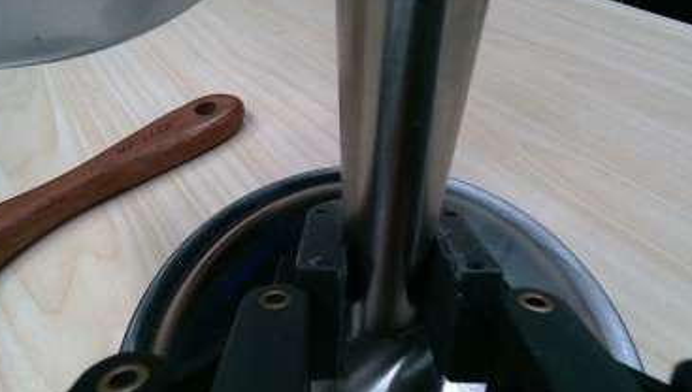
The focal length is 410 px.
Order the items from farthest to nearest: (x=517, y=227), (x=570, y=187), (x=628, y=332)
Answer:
1. (x=570, y=187)
2. (x=517, y=227)
3. (x=628, y=332)

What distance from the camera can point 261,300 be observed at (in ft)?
0.218

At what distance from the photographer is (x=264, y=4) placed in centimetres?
28.9

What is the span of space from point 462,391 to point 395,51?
0.241 feet

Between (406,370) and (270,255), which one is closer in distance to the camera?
(406,370)

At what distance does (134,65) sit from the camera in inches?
9.20

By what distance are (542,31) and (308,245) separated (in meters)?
0.249

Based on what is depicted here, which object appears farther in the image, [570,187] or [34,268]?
[570,187]

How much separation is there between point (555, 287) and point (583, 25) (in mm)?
212

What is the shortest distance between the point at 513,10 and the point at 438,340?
0.270 m

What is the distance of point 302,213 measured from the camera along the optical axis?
144mm

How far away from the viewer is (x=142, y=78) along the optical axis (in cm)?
22.4

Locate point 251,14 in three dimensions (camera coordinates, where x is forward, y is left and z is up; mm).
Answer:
(278, 64, 123)

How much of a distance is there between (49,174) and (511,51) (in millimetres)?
244

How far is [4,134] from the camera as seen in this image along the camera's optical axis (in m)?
0.191

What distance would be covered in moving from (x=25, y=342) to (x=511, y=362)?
0.451 feet

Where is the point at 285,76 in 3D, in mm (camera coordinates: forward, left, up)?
(224, 33, 65)

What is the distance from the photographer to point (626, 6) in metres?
0.280

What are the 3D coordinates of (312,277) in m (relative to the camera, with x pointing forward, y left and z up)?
(0.070, 0.006, -0.014)

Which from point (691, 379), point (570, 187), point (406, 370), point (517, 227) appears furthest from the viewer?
point (570, 187)

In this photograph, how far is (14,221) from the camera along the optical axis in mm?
138

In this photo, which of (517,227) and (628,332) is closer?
(628,332)

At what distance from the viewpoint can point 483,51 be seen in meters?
0.241
